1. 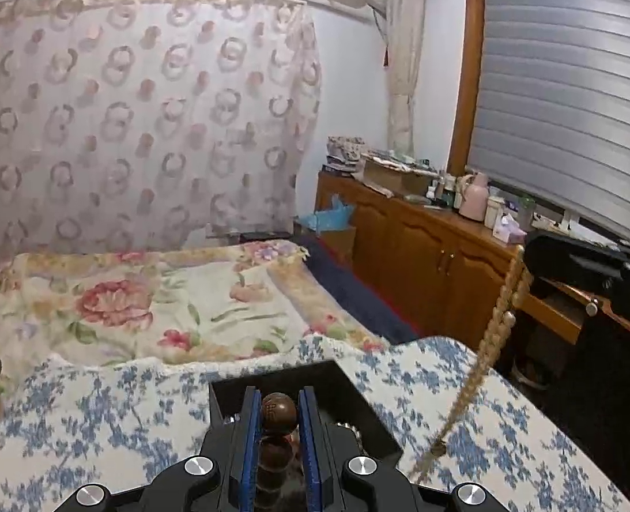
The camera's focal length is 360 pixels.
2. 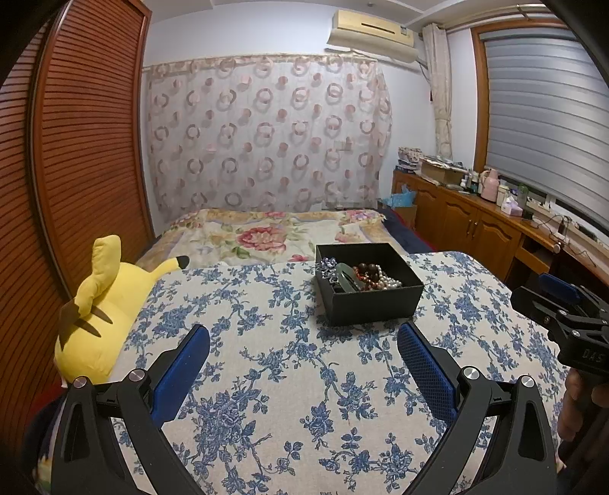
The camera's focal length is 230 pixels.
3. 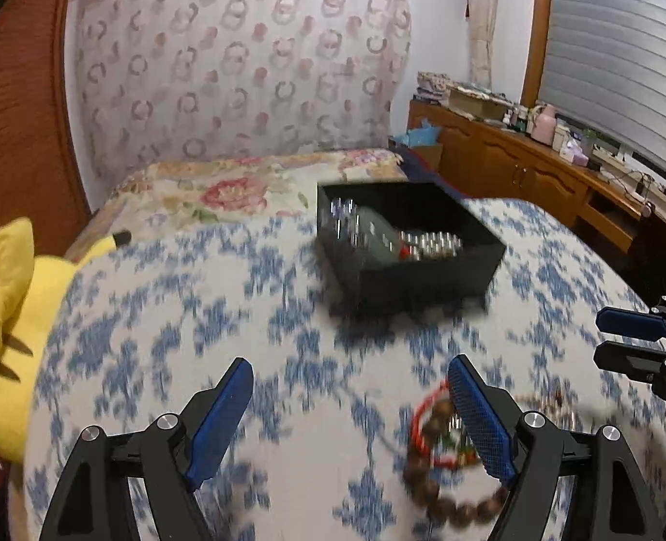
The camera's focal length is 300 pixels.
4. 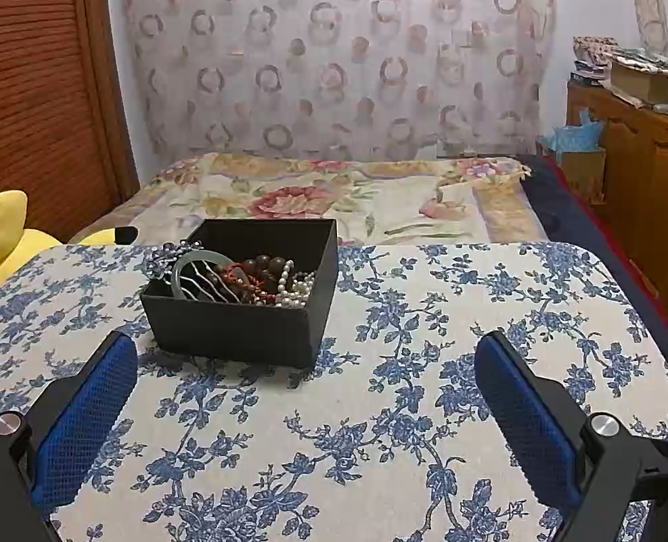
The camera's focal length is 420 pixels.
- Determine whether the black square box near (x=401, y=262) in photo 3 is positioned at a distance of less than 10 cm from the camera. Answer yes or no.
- No
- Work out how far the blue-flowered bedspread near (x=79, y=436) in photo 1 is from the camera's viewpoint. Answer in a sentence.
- It's about 24.6 cm away.
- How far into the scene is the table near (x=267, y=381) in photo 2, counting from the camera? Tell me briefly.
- Around 22.2 cm.
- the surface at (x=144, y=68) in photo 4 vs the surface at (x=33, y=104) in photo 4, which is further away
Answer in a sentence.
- The surface at (x=144, y=68) in photo 4 sits farther back.
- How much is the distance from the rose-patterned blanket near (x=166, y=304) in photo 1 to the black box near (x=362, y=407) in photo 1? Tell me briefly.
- roughly 85.9 cm
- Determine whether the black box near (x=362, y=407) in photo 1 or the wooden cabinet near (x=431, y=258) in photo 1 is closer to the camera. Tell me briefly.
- The black box, it seems.
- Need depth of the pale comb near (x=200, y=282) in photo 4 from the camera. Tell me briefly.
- Estimated at 32.8 cm.
